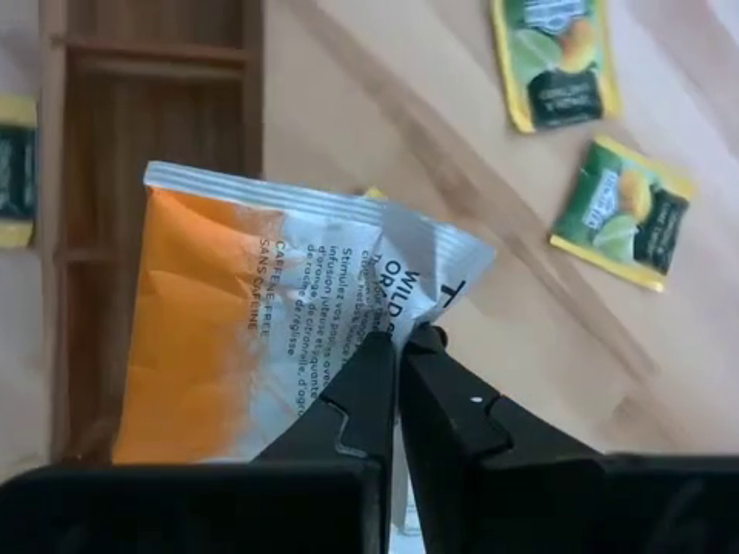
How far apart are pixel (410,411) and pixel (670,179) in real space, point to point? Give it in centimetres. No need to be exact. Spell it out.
Twenty-six centimetres
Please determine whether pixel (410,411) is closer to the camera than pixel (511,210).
Yes
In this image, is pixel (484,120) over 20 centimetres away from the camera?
Yes
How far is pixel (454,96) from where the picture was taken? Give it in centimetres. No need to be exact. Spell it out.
Twenty-six centimetres
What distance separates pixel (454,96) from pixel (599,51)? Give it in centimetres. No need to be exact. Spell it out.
Nine centimetres
